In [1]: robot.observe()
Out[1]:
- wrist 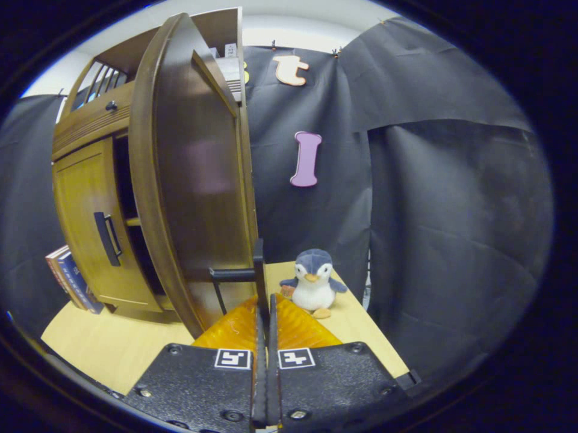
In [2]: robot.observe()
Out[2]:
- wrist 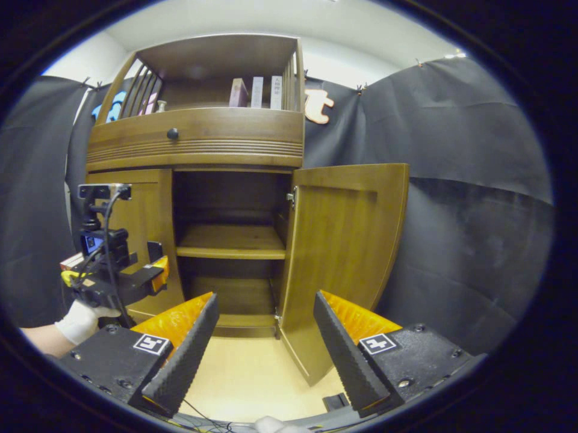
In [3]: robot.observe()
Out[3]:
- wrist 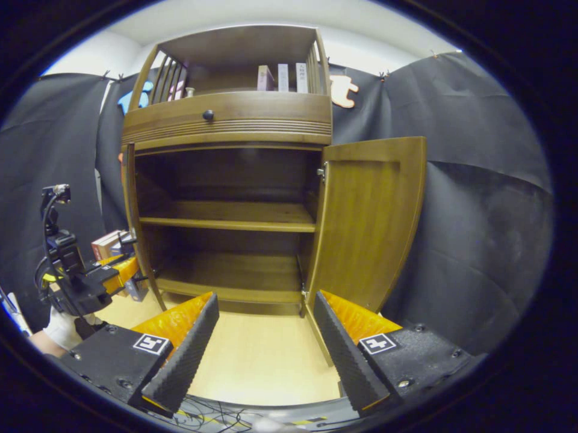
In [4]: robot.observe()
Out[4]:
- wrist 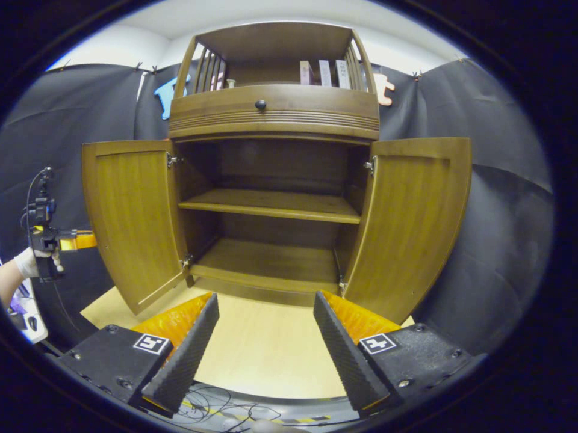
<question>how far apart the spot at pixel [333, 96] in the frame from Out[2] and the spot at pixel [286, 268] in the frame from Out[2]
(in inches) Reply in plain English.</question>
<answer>Looks like 45.5 inches.</answer>
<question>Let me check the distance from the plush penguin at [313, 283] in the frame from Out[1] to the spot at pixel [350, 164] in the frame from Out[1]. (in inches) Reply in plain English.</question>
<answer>30.1 inches</answer>
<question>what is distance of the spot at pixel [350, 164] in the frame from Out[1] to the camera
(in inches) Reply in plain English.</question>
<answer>38.3 inches.</answer>
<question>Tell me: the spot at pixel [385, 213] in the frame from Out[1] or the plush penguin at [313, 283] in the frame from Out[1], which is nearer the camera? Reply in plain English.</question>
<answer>The plush penguin at [313, 283] in the frame from Out[1] is nearer.</answer>
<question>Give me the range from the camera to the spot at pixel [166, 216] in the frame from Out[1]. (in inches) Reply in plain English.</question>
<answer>Roughly 3.7 inches.</answer>
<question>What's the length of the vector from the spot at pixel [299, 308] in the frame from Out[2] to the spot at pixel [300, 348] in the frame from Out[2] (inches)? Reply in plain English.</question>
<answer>Roughly 6.0 inches in a straight line.</answer>
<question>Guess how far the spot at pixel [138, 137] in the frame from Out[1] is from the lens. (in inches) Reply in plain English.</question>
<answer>Roughly 2.7 inches from the viewpoint.</answer>
